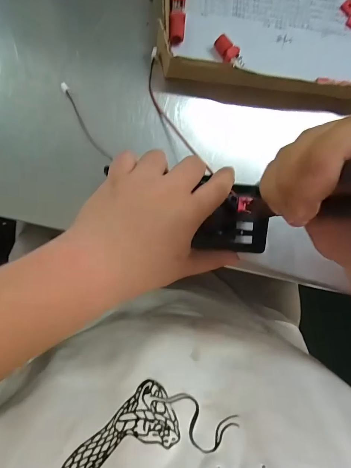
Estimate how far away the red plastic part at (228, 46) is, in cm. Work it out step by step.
Opposite edges: (216, 38), (237, 58)
True size: about 2.7 cm
Size in the image = sqrt((237 - 216)^2 + (58 - 38)^2) = 29 px
Focal length: about 300 px
Distance = focal length * true size / size in the image = 300 * 2.7 / 29 = 27.9 cm
